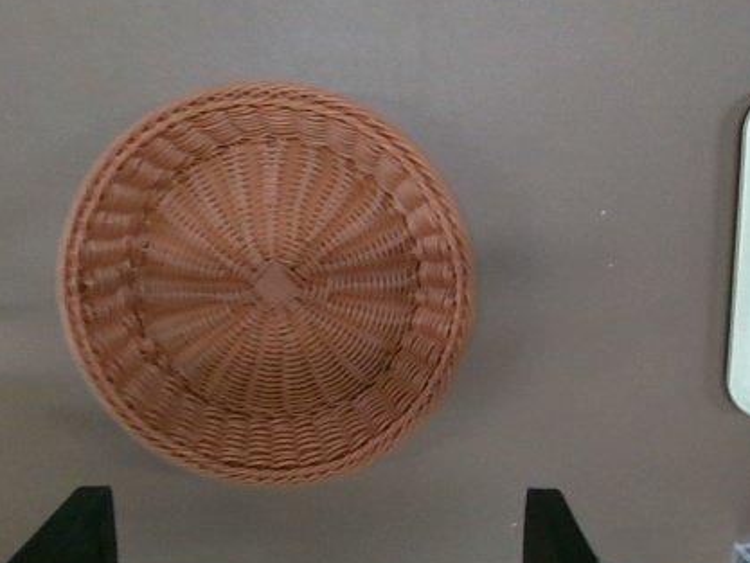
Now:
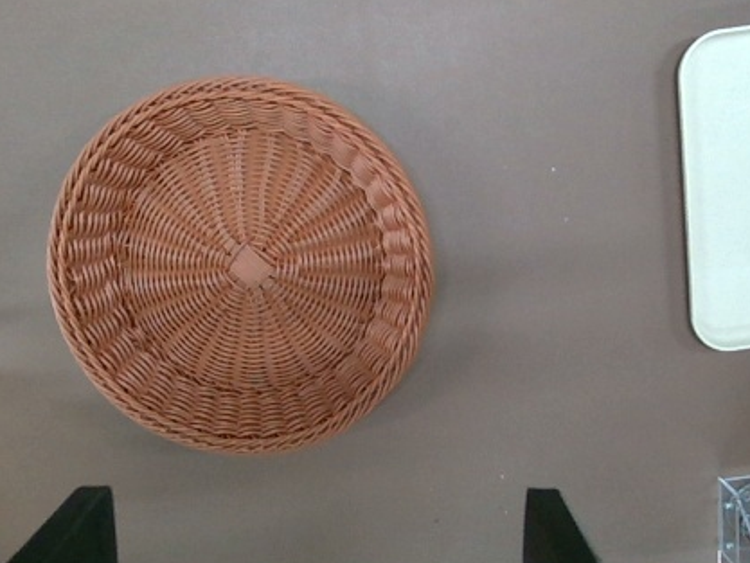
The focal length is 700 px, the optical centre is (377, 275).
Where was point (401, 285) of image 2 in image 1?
[437, 320]
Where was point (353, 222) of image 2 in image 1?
[390, 248]
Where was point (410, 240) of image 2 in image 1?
[453, 274]
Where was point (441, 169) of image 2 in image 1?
[487, 201]
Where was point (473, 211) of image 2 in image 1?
[516, 248]
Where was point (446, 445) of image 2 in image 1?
[461, 487]
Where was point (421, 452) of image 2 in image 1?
[434, 493]
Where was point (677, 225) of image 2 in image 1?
[723, 282]
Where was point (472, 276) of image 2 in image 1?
[507, 315]
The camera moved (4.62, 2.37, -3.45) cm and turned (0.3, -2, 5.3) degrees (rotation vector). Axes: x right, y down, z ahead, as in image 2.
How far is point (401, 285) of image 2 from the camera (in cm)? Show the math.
Match in image 1: (437, 320)
Lens distortion: small
With the camera's turn undone = (437, 320) rotated by (-0.3, 2, -5.3) degrees = (466, 317)
Disparity in x = 466 − 401 = 65 px
Pixels from centre = 466 − 377 = 89 px
Depth = (focal length × move right − pixels from centre × move ahead) ÷ disparity = (700 × 4.62 − 89 × (-3.45)) ÷ 65 = (3234 − (-307.05)) ÷ 65 = 3541.05 ÷ 65 = 54.5 cm
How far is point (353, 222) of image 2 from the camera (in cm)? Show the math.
Match in image 1: (390, 248)
Lens distortion: small
With the camera's turn undone = (390, 248) rotated by (-0.3, 2, -5.3) degrees = (412, 249)
Disparity in x = 412 − 353 = 59 px
Pixels from centre = 412 − 377 = 35 px
Depth = (focal length × move right − pixels from centre × move ahead) ÷ disparity = (700 × 4.62 − 35 × (-3.45)) ÷ 59 = (3234 − (-120.75)) ÷ 59 = 3354.75 ÷ 59 = 56.9 cm
